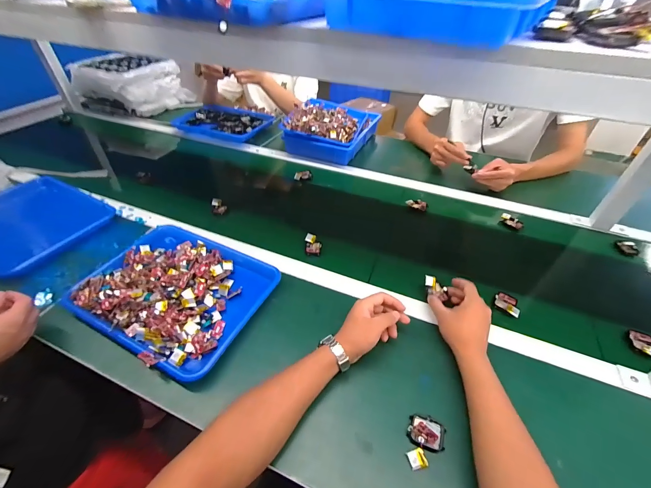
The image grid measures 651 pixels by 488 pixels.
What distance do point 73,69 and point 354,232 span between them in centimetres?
120.8

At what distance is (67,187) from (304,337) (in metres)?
0.82

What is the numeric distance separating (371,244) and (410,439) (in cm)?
51.4

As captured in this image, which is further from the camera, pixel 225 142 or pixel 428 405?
pixel 225 142

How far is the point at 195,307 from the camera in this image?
0.53 m

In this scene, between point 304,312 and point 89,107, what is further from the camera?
point 89,107

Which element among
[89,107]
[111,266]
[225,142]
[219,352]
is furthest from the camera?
[89,107]

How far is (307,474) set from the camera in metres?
0.38

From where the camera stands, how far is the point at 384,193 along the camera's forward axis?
0.84 m

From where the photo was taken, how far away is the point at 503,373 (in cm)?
49.6

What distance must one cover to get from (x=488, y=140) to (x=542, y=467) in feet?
3.18

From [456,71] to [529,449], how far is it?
461 mm

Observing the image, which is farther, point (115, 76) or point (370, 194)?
point (115, 76)

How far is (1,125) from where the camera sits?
137.0cm

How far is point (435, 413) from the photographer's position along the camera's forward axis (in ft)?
1.38

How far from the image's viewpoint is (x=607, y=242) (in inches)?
27.80

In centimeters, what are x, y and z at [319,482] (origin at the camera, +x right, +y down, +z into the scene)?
(-0.8, 29.7, 37.2)

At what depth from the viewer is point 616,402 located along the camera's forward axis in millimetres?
411

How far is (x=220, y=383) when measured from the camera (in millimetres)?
495

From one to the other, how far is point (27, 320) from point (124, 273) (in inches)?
5.65

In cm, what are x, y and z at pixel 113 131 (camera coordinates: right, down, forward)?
(-93.4, -49.5, 131.3)

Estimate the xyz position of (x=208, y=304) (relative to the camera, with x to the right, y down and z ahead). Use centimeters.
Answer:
(-21.2, 11.0, 54.2)

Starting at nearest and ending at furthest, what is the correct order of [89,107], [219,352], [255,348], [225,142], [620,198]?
[219,352]
[255,348]
[620,198]
[225,142]
[89,107]
